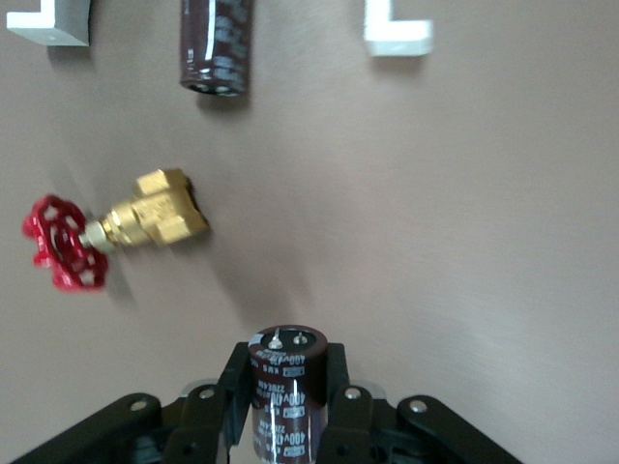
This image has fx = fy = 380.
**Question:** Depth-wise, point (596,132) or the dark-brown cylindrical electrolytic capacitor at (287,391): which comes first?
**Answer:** The dark-brown cylindrical electrolytic capacitor at (287,391).

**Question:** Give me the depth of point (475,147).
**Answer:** 18.5 cm.

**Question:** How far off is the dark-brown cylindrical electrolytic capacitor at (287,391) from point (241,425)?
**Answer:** 2.0 cm.

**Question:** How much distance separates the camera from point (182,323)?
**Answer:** 21.6 cm.

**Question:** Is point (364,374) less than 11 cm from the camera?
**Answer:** No.

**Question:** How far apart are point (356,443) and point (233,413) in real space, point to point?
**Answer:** 5.2 cm.

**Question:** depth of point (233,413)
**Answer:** 12.4 cm.

